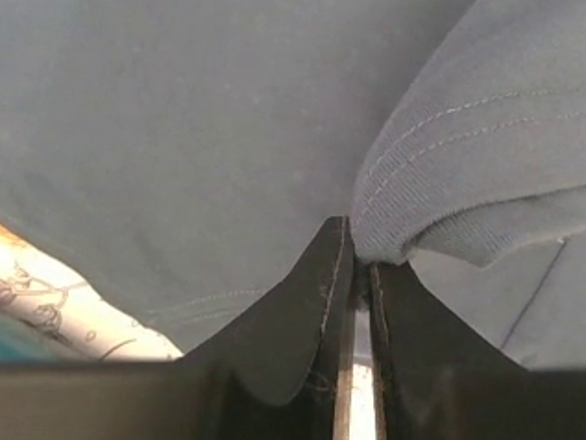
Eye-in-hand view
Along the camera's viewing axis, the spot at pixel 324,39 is 248 millimeters out.
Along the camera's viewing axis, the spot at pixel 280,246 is 292 millimeters out.
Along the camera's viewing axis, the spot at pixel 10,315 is 347 millimeters out.
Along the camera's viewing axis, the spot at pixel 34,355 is 327 millimeters out.
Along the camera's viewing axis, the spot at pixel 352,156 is 265 millimeters out.
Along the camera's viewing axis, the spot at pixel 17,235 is 324 millimeters out.
